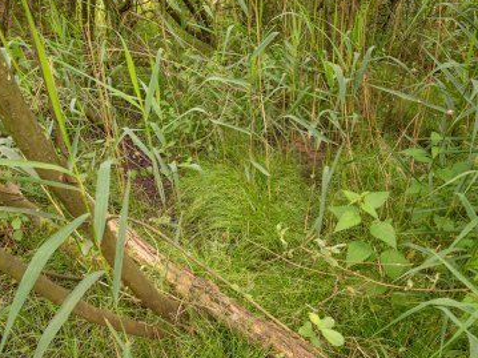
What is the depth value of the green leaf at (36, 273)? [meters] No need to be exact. 0.88 m.
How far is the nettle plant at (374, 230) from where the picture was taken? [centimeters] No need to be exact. 132 cm.
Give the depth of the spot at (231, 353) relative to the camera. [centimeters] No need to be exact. 144 cm.
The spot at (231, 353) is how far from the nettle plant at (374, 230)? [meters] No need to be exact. 0.49 m.
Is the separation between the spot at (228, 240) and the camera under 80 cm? No.
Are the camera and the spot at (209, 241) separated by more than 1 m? Yes.
